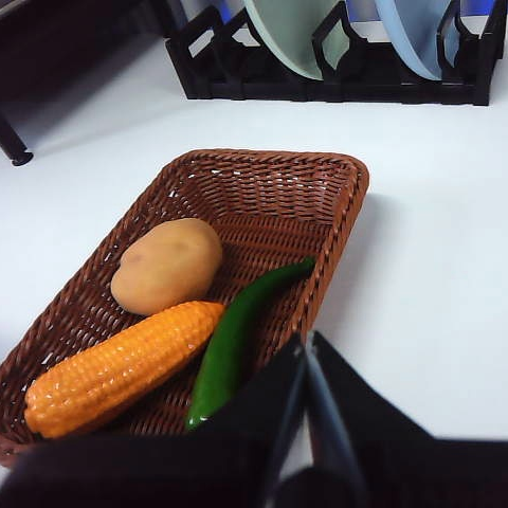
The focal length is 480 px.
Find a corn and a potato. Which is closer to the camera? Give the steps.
Corn: pixel (88, 388), depth ≈ 29.9 cm
Potato: pixel (169, 265), depth ≈ 35.0 cm
Comparison: 29.9 < 35.0
Closer to the camera: corn
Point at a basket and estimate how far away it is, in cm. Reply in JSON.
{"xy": [278, 206], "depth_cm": 44.0}
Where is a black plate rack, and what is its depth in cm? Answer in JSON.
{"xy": [229, 69], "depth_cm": 64.5}
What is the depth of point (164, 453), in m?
0.06
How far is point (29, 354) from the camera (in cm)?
32.4
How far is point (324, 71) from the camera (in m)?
0.58
